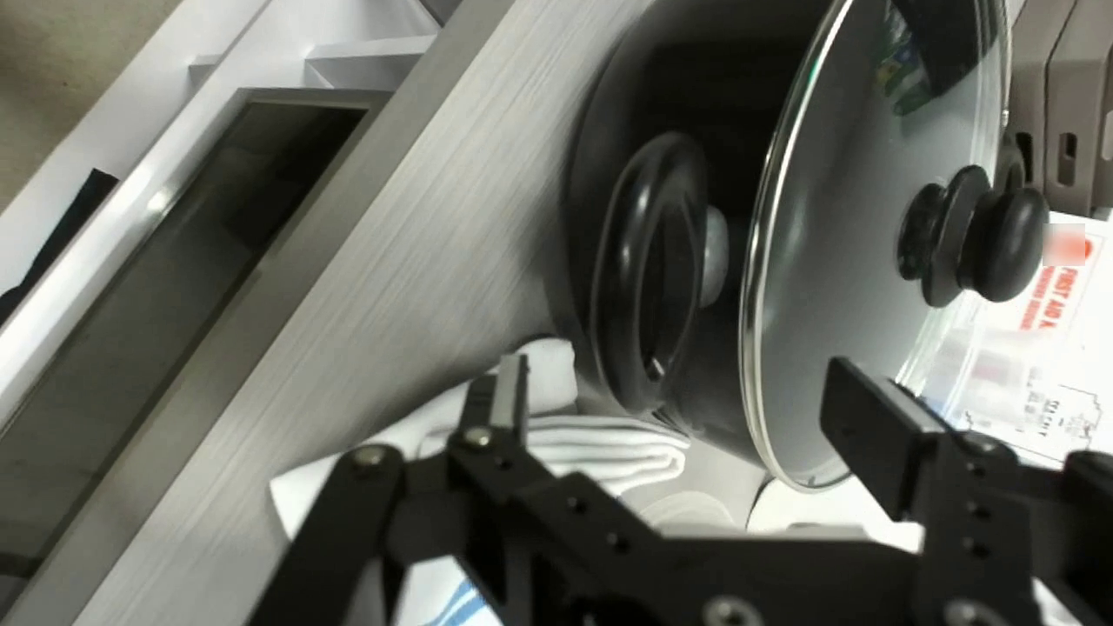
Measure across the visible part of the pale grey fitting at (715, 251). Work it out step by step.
True size ~ 3.3 cm
Edge pixels: (712, 303), (719, 211)
Size in the image = sqrt((719 - 712)**2 + (303 - 211)**2) = 92 px
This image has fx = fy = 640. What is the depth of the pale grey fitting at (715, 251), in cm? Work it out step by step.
Depth = focal length * true size / size in the image = 640 * 3.3 / 92 = 23.0 cm
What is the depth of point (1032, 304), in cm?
67.7
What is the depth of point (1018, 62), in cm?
63.1
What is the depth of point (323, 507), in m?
0.10
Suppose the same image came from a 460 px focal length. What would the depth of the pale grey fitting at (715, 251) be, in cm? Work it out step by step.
Depth = focal length * true size / size in the image = 460 * 3.3 / 92 = 16.5 cm
